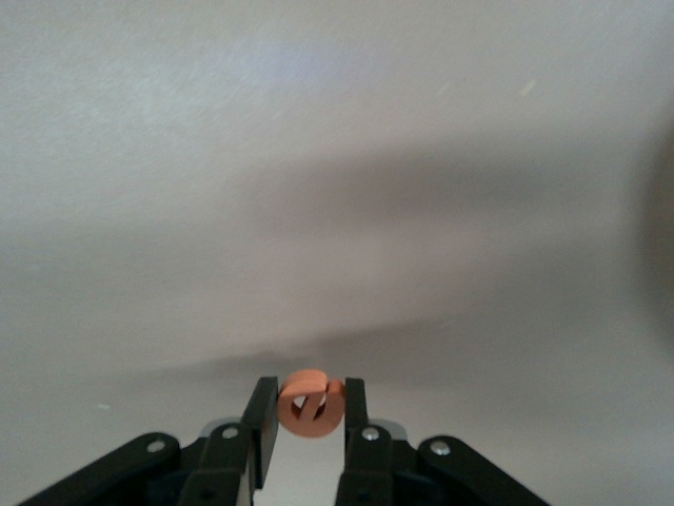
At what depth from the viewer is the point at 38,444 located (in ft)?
0.674

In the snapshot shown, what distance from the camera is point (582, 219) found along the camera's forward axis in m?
0.175

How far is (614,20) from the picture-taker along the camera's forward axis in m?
0.154

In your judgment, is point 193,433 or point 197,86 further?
point 193,433

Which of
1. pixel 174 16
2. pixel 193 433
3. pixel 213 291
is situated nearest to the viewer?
pixel 174 16

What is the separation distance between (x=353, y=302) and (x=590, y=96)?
0.422 feet

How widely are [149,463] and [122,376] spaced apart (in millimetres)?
108

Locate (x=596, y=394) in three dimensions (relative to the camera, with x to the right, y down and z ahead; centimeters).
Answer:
(12.7, 6.9, 19.9)

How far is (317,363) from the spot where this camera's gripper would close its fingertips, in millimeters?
31

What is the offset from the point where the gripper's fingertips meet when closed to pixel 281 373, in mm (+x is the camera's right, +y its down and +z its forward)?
(-17, -3, 31)

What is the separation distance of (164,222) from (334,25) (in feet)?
0.346

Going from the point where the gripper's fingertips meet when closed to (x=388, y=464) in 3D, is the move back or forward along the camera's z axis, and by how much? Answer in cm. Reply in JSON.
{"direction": "back", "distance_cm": 6.0}

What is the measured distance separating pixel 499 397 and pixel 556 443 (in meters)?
0.042

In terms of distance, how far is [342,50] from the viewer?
0.513ft

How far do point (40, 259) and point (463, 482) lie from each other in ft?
0.620

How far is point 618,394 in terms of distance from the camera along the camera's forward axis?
0.653 feet

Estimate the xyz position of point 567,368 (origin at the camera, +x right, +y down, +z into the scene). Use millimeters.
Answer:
(110, 55, 195)

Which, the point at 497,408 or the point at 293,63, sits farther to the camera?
the point at 497,408

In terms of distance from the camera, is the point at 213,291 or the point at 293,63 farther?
the point at 213,291

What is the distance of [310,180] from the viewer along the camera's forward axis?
170 mm

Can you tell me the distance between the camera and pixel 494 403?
20.0 centimetres

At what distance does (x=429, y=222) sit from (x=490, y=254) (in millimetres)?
31

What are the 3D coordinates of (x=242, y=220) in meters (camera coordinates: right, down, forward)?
(-0.041, -0.014, 0.174)

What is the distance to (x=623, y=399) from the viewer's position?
20.0 cm

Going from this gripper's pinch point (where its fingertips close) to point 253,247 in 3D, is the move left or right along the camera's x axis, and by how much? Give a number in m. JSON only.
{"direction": "left", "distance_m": 0.027}

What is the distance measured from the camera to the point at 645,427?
0.671 feet

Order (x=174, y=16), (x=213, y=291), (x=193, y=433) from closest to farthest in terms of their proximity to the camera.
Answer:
(x=174, y=16) < (x=213, y=291) < (x=193, y=433)
